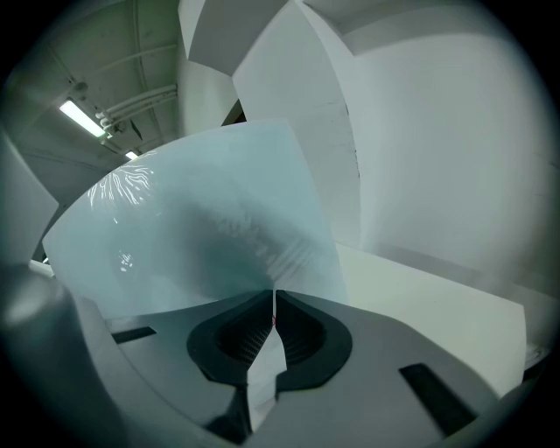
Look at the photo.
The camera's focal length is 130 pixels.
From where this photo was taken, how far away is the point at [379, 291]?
0.23 meters
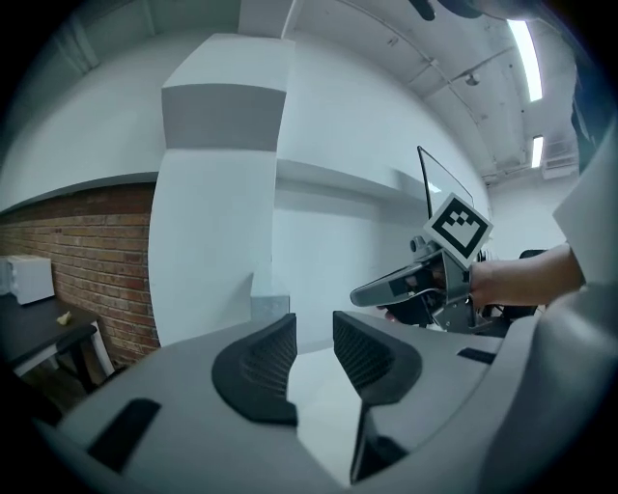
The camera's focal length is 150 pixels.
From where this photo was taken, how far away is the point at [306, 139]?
0.53 meters
